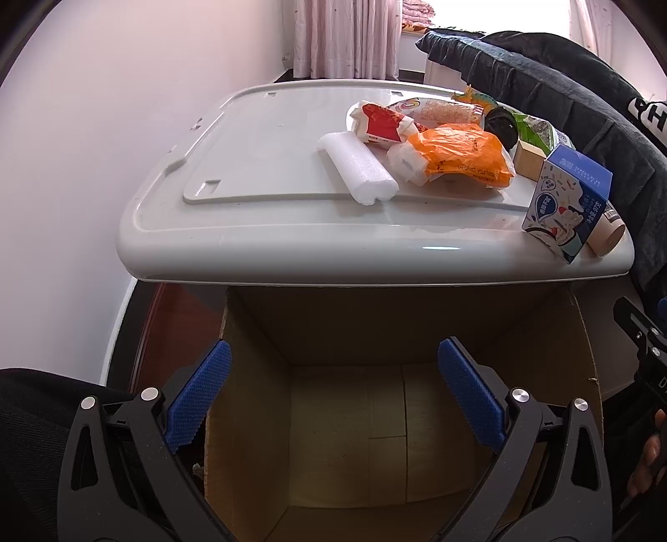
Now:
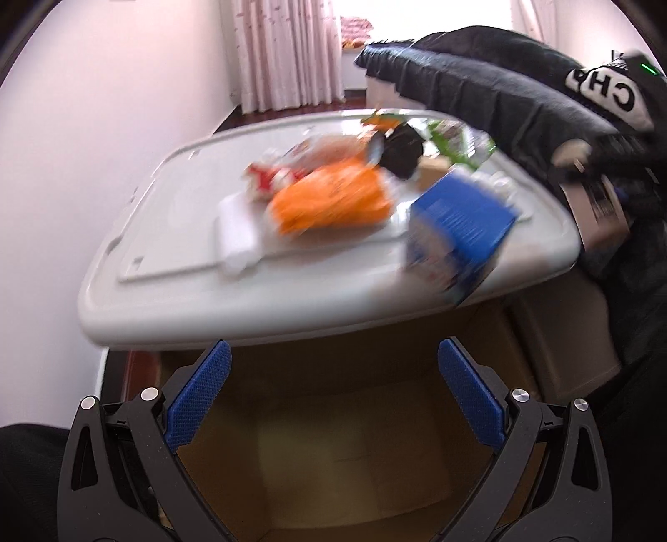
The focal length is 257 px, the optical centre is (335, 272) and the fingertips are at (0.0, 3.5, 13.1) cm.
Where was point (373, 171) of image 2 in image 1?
[497, 140]
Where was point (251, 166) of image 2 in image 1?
[362, 108]
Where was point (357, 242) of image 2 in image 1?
[478, 202]
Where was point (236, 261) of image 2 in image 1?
[364, 194]
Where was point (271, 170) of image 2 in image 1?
[394, 114]
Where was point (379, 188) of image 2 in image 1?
[502, 157]
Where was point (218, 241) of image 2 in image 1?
[335, 171]
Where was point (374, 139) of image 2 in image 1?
[482, 113]
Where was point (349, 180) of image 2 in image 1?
[483, 141]
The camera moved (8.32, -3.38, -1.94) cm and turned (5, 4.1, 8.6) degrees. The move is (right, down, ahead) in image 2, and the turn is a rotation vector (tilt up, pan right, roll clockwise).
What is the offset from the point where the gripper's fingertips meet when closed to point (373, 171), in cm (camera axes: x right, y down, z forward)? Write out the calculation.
Match in image 1: (497, 140)
Lens distortion: too large to triangulate
Estimated depth ~ 22.2 cm
Right of the camera ~ 3.5 cm
Down from the camera ~ -9.3 cm
From the fingertips = (right, down, depth) - fingertips = (3.5, -9.3, 22.2) - (0.0, 3.5, 13.1) = (3.5, -12.8, 9.1) cm
Between the fingers? no
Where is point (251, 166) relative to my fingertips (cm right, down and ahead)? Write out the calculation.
Match in image 1: (362, 108)
Lens distortion: too large to triangulate
Estimated depth ~ 25.6 cm
Right of the camera ~ -9.3 cm
Down from the camera ~ -11.6 cm
From the fingertips = (right, down, depth) - fingertips = (-9.3, -11.6, 25.6) - (0.0, 3.5, 13.1) = (-9.3, -15.1, 12.5) cm
Between the fingers? no
